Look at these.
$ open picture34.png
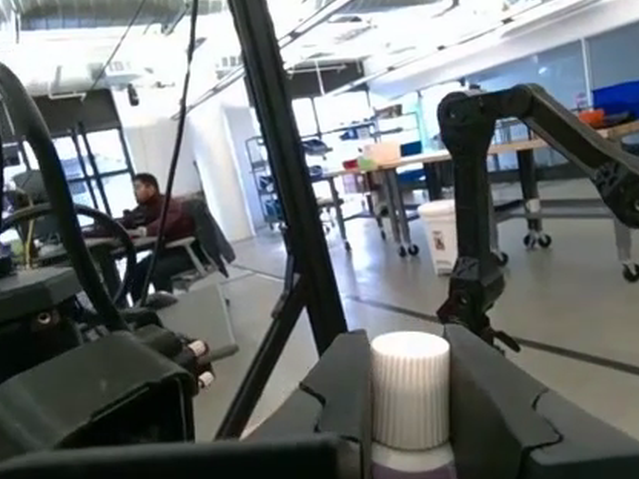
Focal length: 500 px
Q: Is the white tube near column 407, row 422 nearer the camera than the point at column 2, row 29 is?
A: yes
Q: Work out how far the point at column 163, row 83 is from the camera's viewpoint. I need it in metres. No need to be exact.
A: About 5.5 meters from the camera.
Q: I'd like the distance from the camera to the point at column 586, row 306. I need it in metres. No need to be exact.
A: The camera is 2.8 meters from the point at column 586, row 306.
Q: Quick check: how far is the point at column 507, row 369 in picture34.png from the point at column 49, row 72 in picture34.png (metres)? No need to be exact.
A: Roughly 6.1 meters.
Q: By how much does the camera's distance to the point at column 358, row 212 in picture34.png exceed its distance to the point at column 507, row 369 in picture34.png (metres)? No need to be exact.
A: 5.7 meters.
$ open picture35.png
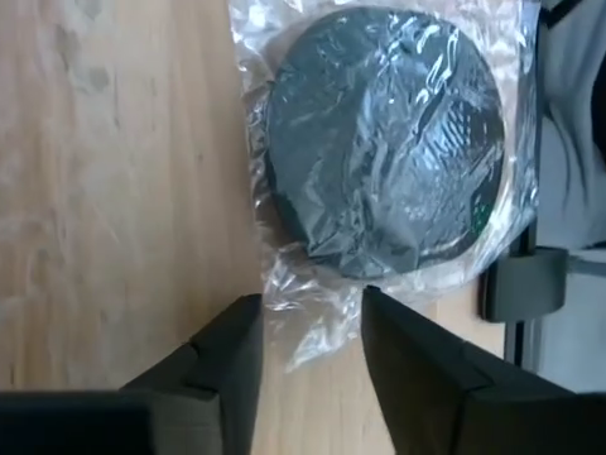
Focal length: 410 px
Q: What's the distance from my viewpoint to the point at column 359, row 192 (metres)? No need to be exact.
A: It's 0.1 meters away.
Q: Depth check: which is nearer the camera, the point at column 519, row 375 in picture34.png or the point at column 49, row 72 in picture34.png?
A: The point at column 519, row 375 in picture34.png.
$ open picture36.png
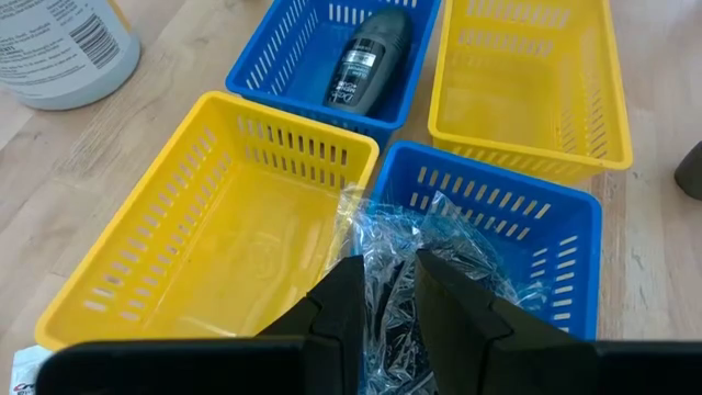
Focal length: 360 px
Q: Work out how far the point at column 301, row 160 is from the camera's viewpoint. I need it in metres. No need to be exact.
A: About 0.2 meters.
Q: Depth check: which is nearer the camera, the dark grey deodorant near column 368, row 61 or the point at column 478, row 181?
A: The point at column 478, row 181 is closer.
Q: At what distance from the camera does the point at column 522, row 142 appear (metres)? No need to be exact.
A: 0.3 meters or so.
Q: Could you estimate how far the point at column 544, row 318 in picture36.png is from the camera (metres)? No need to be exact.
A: It's roughly 0.2 meters from the lens.
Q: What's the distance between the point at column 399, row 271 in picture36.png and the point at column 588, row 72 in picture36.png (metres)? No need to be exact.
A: Estimated: 0.2 meters.
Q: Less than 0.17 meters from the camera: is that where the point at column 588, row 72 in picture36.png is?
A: no
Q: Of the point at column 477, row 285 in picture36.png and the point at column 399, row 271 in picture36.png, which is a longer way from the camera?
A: The point at column 399, row 271 in picture36.png is farther.
